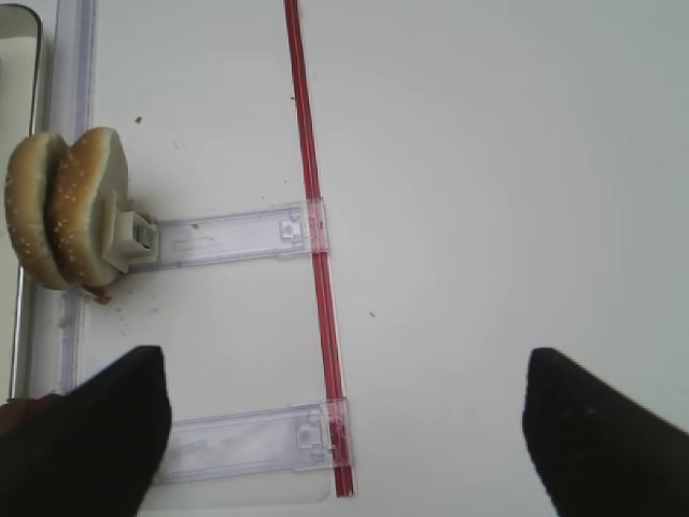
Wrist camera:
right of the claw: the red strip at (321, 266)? No
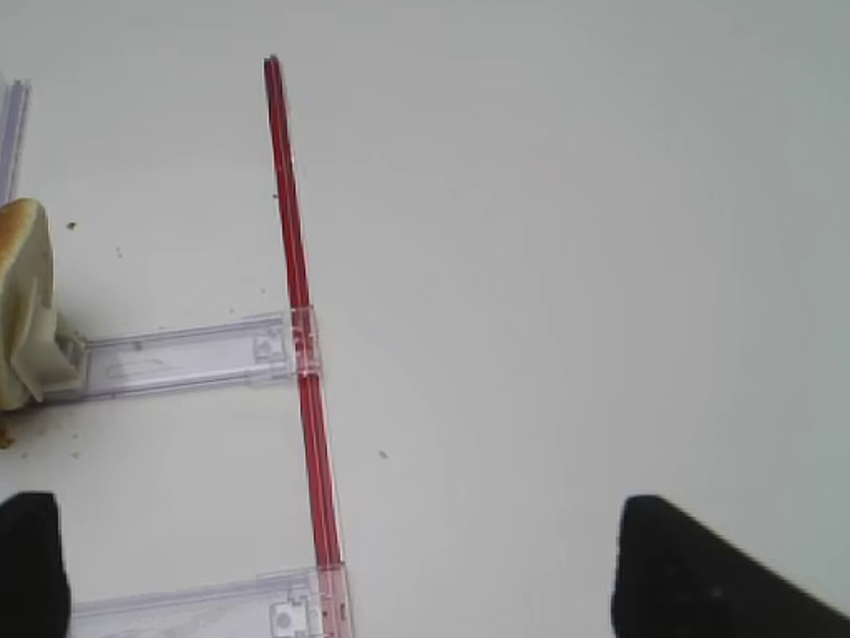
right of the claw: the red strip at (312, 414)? No
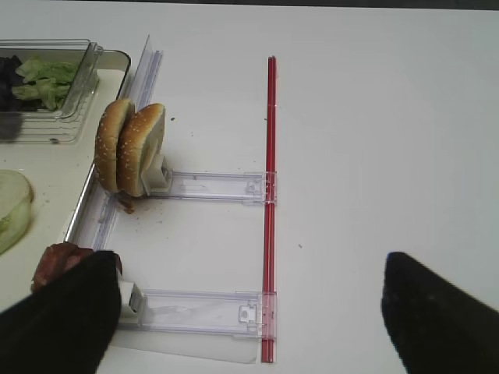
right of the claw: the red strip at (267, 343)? Yes
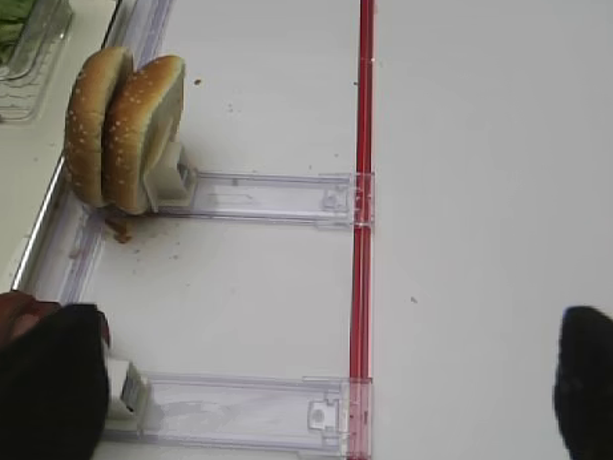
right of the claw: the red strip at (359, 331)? Yes
